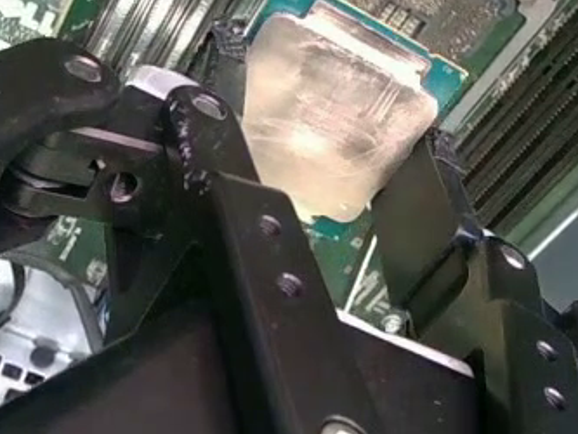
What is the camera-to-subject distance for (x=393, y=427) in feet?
0.259

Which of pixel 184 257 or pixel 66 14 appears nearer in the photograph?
pixel 184 257

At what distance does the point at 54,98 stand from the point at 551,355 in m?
0.077

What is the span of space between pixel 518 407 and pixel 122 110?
0.071 metres

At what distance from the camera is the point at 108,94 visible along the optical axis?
0.337 ft

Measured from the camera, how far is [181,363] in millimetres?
72

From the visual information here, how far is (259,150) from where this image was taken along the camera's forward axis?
0.147m

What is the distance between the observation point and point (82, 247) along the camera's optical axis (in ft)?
0.838

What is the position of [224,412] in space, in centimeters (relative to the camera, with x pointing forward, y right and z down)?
(6.9, -0.6, 1.9)

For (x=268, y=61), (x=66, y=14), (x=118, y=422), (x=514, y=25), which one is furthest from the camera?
(x=514, y=25)

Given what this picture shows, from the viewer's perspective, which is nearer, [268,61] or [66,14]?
[268,61]

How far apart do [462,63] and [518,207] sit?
62 mm

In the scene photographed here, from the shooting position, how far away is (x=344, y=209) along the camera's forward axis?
158 mm

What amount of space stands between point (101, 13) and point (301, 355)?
153 millimetres

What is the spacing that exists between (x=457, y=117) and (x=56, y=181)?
5.97 inches

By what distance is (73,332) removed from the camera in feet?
0.991

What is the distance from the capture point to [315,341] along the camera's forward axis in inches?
2.92

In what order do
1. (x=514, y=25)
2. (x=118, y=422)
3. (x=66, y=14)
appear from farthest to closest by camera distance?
(x=514, y=25)
(x=66, y=14)
(x=118, y=422)

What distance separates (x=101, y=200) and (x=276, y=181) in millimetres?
54

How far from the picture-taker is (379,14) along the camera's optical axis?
199 mm

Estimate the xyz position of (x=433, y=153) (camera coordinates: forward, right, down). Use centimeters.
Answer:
(14.4, 3.0, -1.3)

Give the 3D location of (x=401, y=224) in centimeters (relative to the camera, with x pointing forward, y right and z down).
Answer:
(14.3, 2.3, 0.1)

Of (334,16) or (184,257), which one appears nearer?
(184,257)
